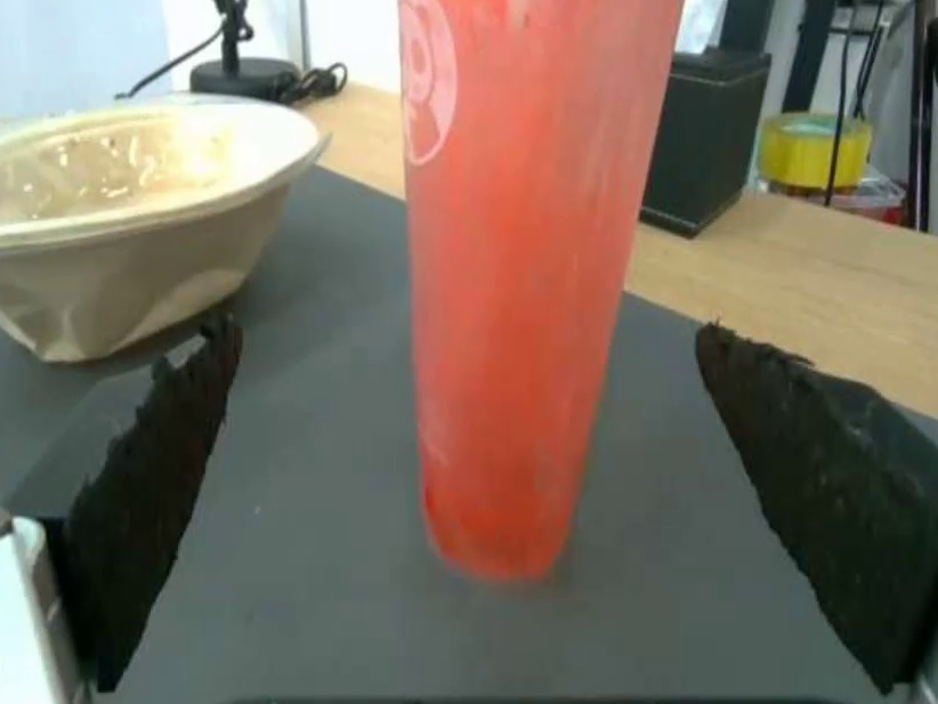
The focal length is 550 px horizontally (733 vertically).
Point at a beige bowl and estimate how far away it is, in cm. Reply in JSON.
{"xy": [91, 229], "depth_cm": 21.6}
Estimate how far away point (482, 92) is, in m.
0.123
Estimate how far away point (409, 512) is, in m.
0.215
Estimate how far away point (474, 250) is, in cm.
14.0
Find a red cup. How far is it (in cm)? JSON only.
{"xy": [540, 26], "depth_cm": 11.4}
